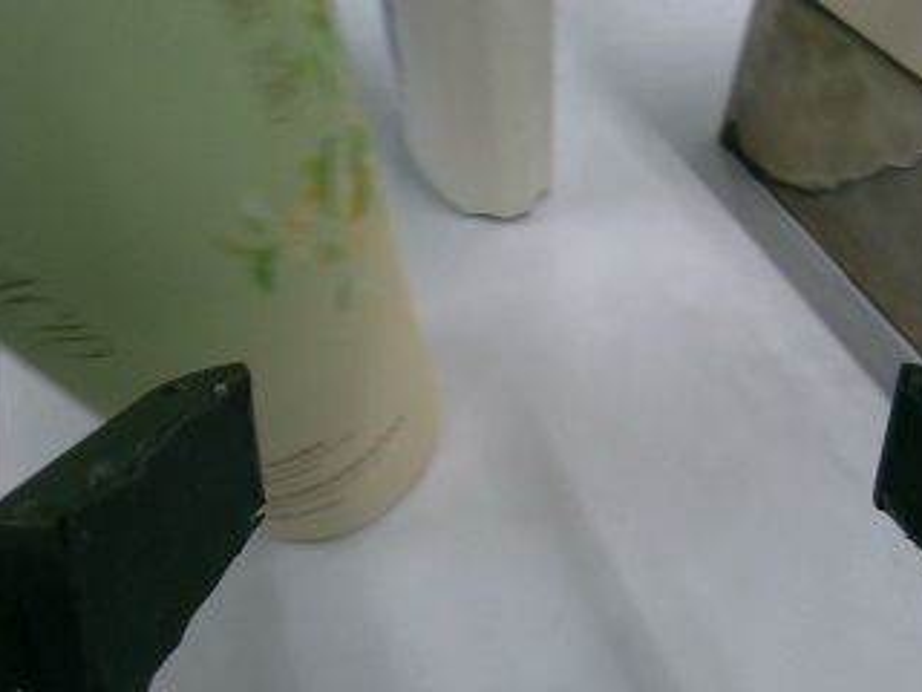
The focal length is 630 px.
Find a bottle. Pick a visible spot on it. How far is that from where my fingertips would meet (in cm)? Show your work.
Where the fingertips would meet: pixel (561, 381), depth ≈ 11.2 cm
Bottle: pixel (473, 44), depth ≈ 19.6 cm
Forward = object depth - fingertip depth = 19.6 - 11.2 = 8.4 cm
Right of the fingertips ≈ -2.1 cm
Down from the fingertips ≈ -10.1 cm
Distance = sqrt(forward^2 + right^2 + down^2) = sqrt(8.4^2 + (-2.1)^2 + (-10.1)^2) = 13.3 cm
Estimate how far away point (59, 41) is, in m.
0.07
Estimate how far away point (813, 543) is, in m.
0.18
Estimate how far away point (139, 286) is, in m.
0.09
